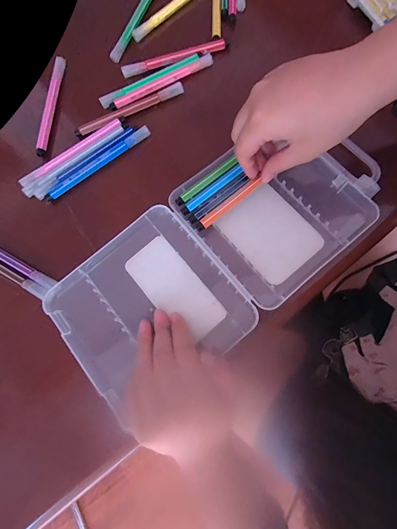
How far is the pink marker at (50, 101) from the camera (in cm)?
34.0
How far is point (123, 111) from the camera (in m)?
0.323
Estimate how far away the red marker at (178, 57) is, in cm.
34.6
